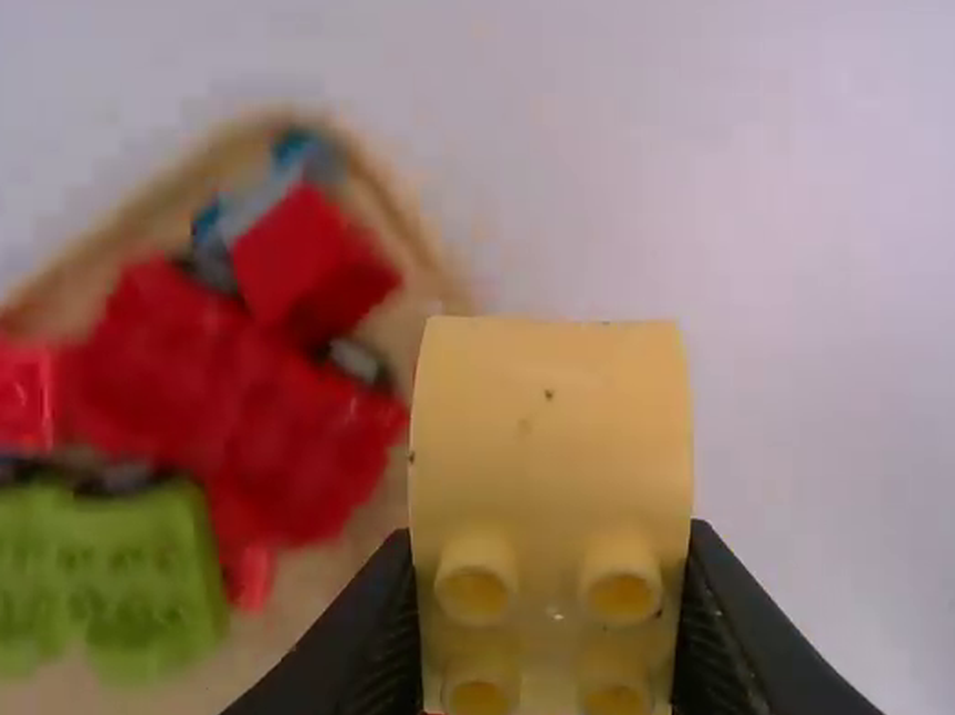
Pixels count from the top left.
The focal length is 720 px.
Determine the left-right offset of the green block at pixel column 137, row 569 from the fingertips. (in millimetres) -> left 119
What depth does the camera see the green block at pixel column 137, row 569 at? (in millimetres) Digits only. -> 205
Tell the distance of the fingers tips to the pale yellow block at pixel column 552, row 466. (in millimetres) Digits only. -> 24
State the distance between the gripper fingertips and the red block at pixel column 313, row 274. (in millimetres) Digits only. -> 124
